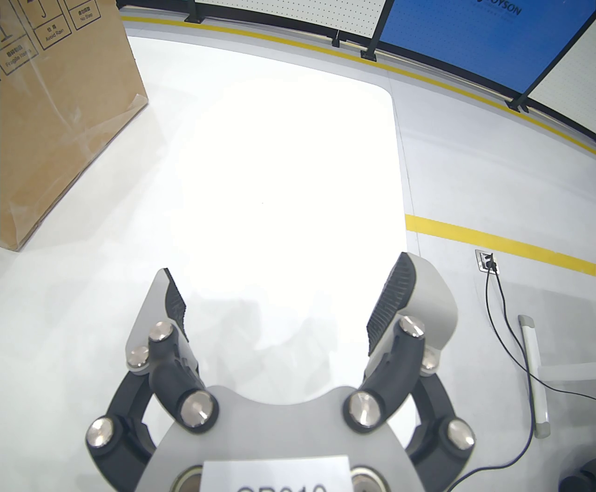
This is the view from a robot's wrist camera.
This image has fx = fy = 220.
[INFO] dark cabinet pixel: Not in this picture.
[INFO] box in view: YES.
[INFO] 3D dist point column 236, row 152 to point column 344, row 449: 282 millimeters.
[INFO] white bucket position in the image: Not visible.
[INFO] distance camera to point column 412, row 29: 1704 millimeters.
